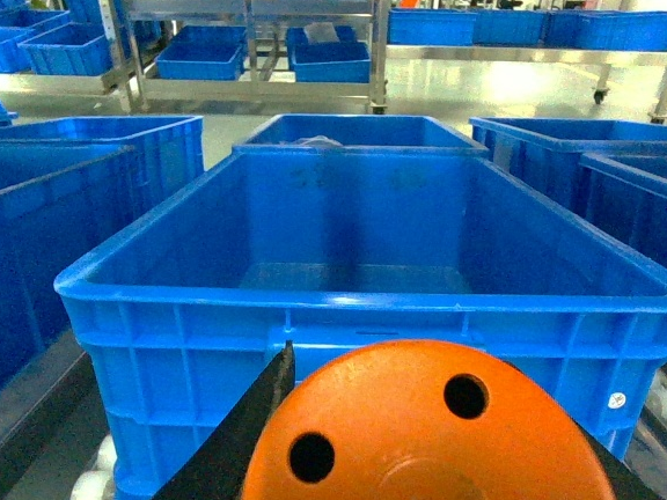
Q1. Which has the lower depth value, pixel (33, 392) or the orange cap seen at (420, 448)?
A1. the orange cap seen at (420, 448)

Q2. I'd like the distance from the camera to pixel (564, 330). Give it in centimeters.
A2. about 21.9cm

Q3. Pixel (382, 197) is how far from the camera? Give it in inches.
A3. about 24.4in

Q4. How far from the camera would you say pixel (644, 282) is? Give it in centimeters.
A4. about 24.8cm

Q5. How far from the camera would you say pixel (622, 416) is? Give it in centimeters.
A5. about 24.5cm

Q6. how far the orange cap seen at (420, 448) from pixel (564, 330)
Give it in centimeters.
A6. about 18.6cm

